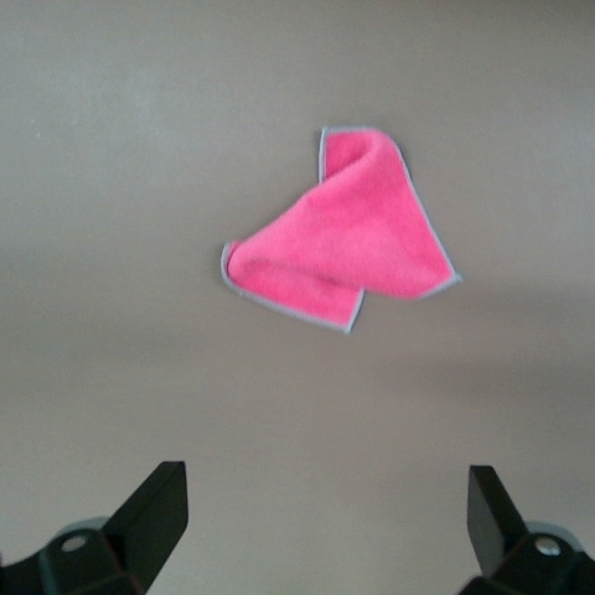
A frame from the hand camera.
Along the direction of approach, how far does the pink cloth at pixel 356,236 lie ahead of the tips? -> Roughly 13.4 inches.
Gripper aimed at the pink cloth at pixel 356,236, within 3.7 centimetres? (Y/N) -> N.
